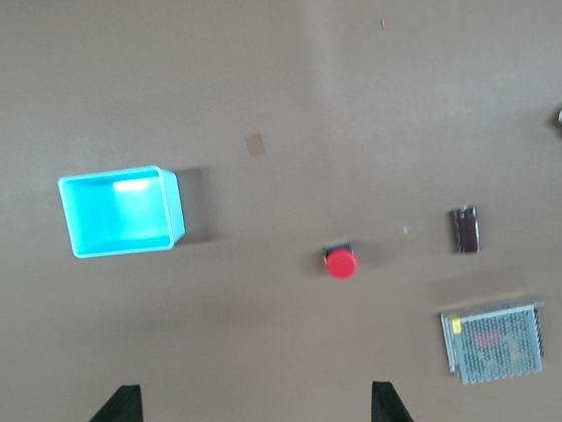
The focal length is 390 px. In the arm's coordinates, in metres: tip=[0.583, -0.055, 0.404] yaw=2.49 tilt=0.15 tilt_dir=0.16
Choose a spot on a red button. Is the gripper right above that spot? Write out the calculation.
Red button: pixel (342, 260)
Spot straight below the gripper: (306, 231)
Error right in the picture ≈ 0.049 m
Error up in the picture ≈ -0.025 m
Picture right, in the arm's axes = (cos(yaw), sin(yaw)) = (cos(2.49), sin(2.49)) = (-0.795, 0.606)
Picture up, in the arm's axes = (-sin(yaw), cos(yaw)) = (-0.606, -0.795)
Move = error right × picture right + error up × picture up = 0.049 × (-0.795, 0.606) + (-0.025) × (-0.606, -0.795) = (-0.024, 0.050) m
Goal = tip + move = (0.583, -0.055) + (-0.024, 0.050) = (0.559, -0.005) m
Length of the move = √((-0.024)² + 0.050²) = 0.055 m
Lined up (within 0.02 m)? 0.055 ≥ 0.02, so no
